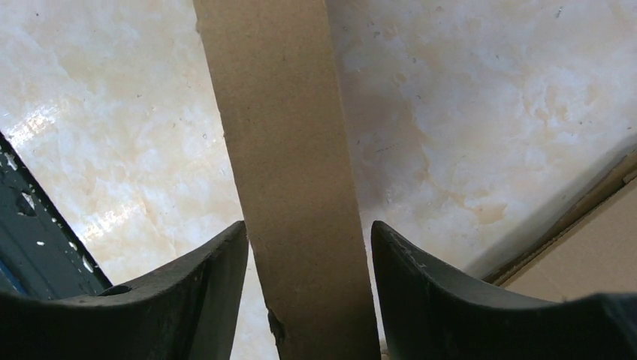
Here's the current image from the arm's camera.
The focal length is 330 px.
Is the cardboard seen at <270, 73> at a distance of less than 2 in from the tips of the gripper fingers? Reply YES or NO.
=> NO
